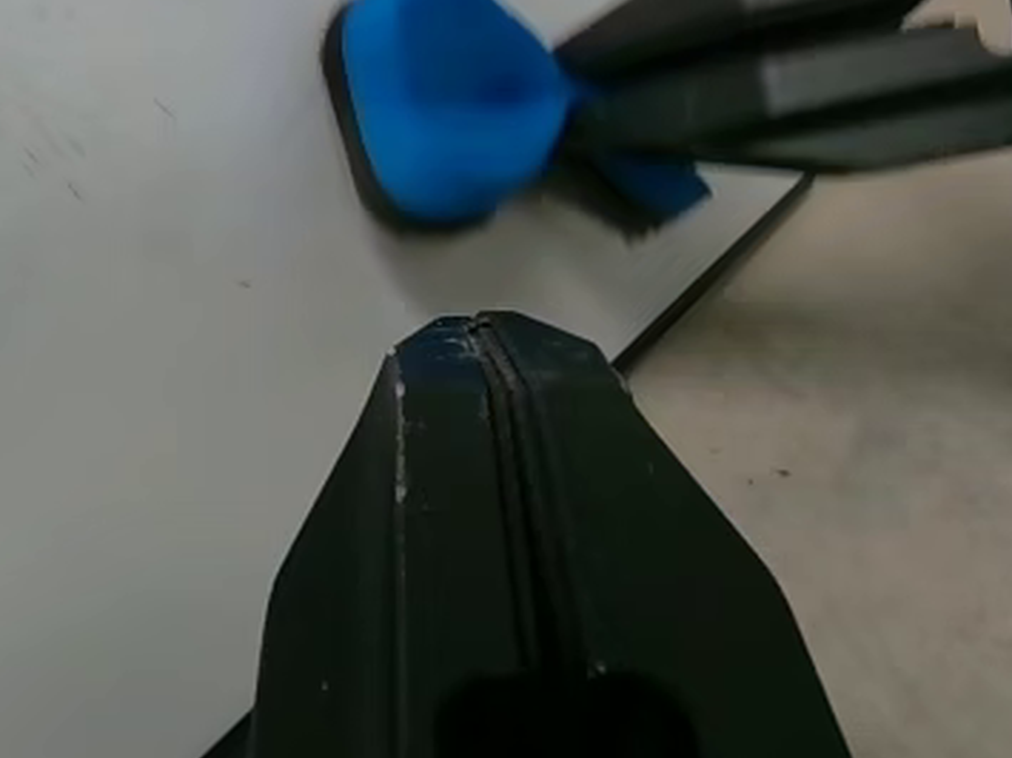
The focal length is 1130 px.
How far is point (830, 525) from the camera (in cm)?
18.2
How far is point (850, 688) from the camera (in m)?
0.157
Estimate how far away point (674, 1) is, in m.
0.147
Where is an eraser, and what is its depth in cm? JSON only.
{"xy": [446, 86], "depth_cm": 14.1}
